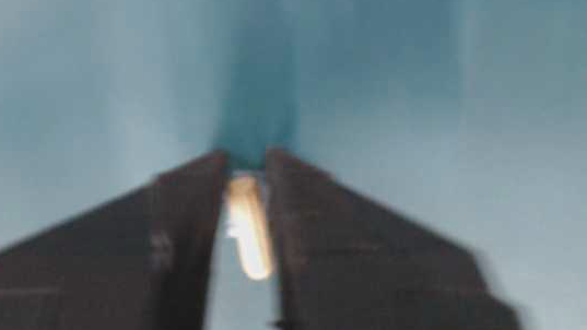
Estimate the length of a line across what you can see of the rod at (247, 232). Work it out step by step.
Actual span ≈ 2.8 cm
Opposite edges: (238, 175), (255, 280)
Apparent span = √((255 − 238)² + (280 − 175)²) = 106 px
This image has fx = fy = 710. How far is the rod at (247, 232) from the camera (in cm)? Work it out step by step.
Distance from the camera = focal length × actual span / apparent span = 710 × 2.8 / 106 = 18.8 cm
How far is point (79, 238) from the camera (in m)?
0.096
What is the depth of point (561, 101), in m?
0.171
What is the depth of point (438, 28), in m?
0.166
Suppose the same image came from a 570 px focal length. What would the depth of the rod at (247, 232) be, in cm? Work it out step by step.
Distance from the camera = focal length × actual span / apparent span = 570 × 2.8 / 106 = 15.1 cm
